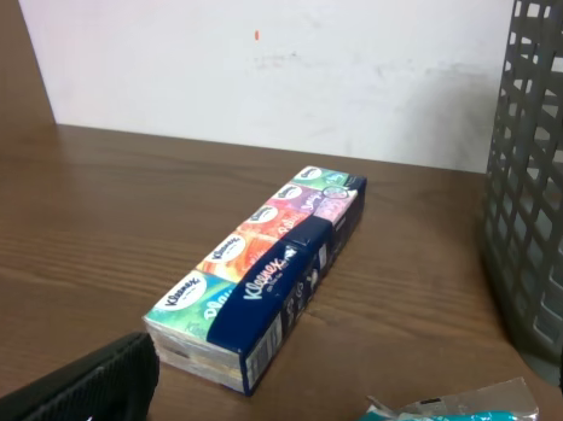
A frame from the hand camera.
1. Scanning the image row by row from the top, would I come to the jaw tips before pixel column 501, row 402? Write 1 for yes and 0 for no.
1
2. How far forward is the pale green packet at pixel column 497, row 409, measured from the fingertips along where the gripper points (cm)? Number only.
5.3
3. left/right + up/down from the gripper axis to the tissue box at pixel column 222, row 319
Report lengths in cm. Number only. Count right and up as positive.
-7.6, -9.7
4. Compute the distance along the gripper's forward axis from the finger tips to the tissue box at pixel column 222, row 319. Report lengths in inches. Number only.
5.0
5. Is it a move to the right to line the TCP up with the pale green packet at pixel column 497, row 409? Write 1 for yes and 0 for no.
1
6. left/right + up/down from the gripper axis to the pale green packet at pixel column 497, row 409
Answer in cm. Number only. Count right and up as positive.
7.3, -8.8
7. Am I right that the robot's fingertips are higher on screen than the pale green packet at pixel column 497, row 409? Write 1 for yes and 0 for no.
1
